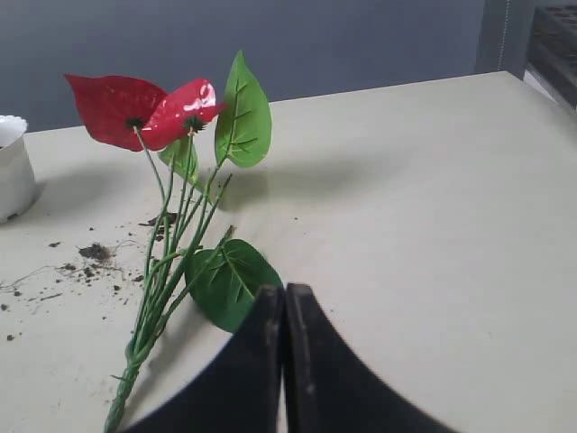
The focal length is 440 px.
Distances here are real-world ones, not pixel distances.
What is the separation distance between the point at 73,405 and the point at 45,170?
0.36 metres

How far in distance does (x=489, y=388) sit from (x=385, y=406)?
0.26 metres

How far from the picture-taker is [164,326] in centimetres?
33.1

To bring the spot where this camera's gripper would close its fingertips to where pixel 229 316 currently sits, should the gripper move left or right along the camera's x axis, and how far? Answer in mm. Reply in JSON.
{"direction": "left", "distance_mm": 43}

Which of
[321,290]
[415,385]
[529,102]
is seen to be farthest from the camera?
[529,102]

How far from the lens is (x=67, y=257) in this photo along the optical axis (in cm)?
42.6

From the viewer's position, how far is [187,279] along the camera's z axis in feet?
1.14

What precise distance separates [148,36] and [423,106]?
47.1 centimetres

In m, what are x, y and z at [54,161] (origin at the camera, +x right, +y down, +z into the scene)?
(-0.304, -0.047, 0.586)

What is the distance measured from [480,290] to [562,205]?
0.14 meters

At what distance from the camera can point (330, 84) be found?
823 mm

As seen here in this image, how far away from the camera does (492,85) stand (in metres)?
0.64

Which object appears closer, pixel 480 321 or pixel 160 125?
pixel 480 321

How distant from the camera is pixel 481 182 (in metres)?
0.46

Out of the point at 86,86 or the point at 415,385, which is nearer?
the point at 415,385

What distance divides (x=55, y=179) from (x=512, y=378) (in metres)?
0.52

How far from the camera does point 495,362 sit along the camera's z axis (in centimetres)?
29.4

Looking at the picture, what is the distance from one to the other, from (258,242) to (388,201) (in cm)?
13.7

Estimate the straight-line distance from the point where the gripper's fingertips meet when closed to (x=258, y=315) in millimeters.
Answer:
25

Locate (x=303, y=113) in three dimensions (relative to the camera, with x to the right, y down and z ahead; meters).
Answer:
(0.023, -0.121, 0.633)

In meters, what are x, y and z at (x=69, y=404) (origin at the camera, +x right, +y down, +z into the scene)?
(-0.145, 0.138, 0.300)

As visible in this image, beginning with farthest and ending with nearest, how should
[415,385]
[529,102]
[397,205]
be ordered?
[529,102] > [397,205] > [415,385]

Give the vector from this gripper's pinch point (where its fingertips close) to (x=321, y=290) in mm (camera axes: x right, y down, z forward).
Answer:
(28, 43, 239)

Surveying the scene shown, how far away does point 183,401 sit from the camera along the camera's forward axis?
0.07 meters

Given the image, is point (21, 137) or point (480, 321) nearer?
point (480, 321)

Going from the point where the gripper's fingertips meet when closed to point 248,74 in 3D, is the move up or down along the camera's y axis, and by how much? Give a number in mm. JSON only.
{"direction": "up", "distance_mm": 152}

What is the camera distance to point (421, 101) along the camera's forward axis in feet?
2.04
